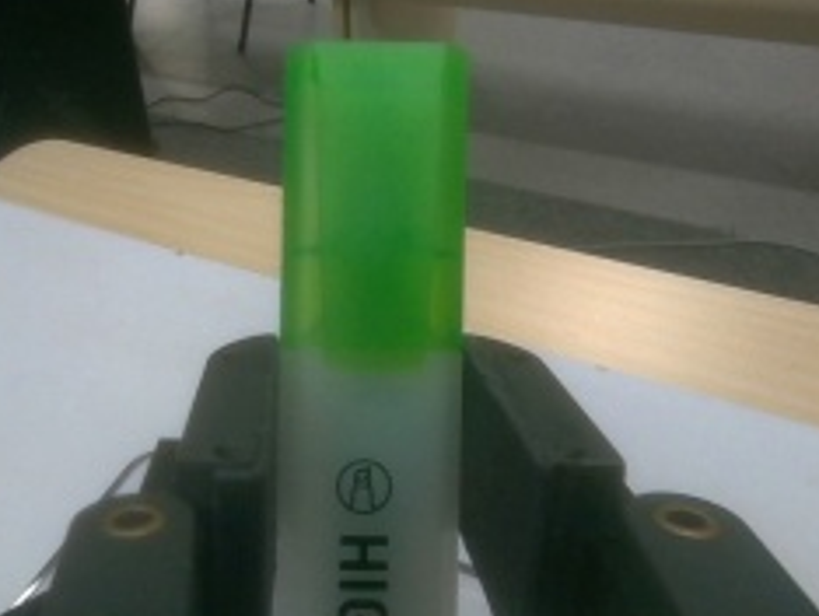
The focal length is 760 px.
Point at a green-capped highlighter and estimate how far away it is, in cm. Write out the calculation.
Position in the image: (369, 362)
Endpoints: (282, 402), (460, 406)
Span in the image = √((460 - 282)² + (406 - 402)²) = 178 px
True span ≈ 2.0 cm
Depth = focal length × true span / span in the image = 760 × 2.0 / 178 = 8.5 cm
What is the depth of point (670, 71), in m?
1.925
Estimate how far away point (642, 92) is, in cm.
185.7
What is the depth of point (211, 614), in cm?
7.0
